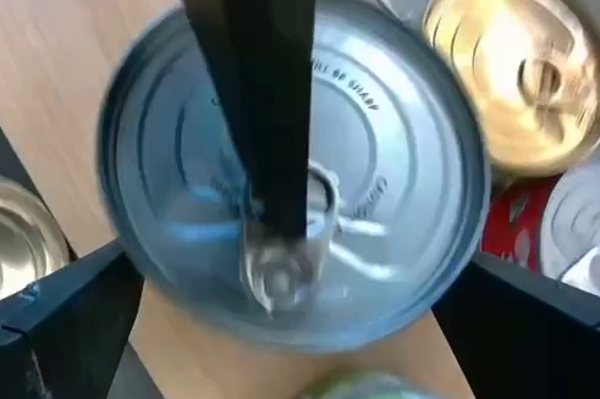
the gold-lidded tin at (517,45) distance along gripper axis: 7 centimeters.
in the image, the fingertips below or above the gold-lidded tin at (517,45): Below.
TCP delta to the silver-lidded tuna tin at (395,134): 2 centimeters to the right / 4 centimeters up / 1 centimeter back.
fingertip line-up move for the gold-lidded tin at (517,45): 10 centimeters to the right / 5 centimeters up.
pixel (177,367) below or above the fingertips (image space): Below.
